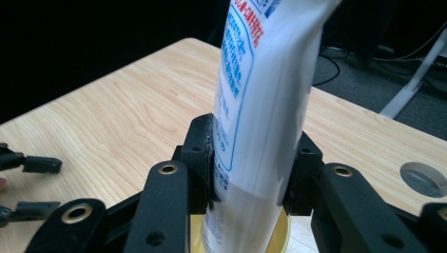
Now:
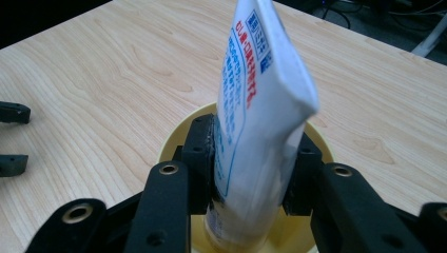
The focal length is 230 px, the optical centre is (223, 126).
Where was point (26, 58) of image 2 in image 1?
[57, 116]
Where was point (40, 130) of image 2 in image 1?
[68, 179]
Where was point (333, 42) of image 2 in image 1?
[310, 102]
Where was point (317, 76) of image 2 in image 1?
hidden
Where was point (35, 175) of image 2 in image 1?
hidden
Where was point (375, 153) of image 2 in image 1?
hidden
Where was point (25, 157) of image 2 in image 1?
[59, 203]
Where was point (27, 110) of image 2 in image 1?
[60, 163]
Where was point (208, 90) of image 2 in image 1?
hidden
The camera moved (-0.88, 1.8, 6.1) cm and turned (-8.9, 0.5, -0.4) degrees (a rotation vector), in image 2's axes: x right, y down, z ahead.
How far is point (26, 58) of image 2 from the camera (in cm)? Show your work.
In image 1: (57, 116)
Lens distortion: small
Without the rotation = (57, 116) rotated by (8.9, -0.5, 0.4) degrees = (51, 78)
Shift in x = 51 − 26 = 25 px
Pixels from centre = 51 − 223 = -172 px
Depth = (focal length × move right − pixels from centre × move ahead) ÷ shift = (230 × (-0.88) − (-172) × 6.1) ÷ 25 = (-202.4 − (-1049.2)) ÷ 25 = 846.8 ÷ 25 = 33.9 cm
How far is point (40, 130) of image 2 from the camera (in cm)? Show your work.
In image 1: (68, 179)
Lens distortion: small
Without the rotation = (68, 179) rotated by (8.9, -0.5, 0.4) degrees = (68, 142)
Shift in x = 68 − 40 = 28 px
Pixels from centre = 68 − 223 = -155 px
Depth = (focal length × move right − pixels from centre × move ahead) ÷ shift = (230 × (-0.88) − (-155) × 6.1) ÷ 28 = (-202.4 − (-945.5)) ÷ 28 = 743.1 ÷ 28 = 26.5 cm
